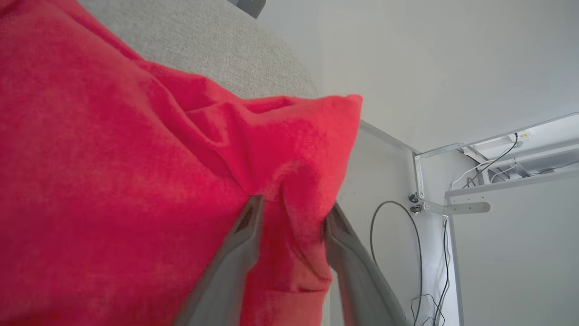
The range from the camera to the surface at [275, 89] is 24.2 cm.
From the lens, the surface at [138, 35] is about 16.2 cm away.
The surface at [187, 65] has a depth from the camera of 18.0 cm.
The camera depth at the surface at [129, 40] is 15.6 cm.
Between the surface at [260, 62] and the surface at [135, 26], the one lying at greater depth is the surface at [260, 62].
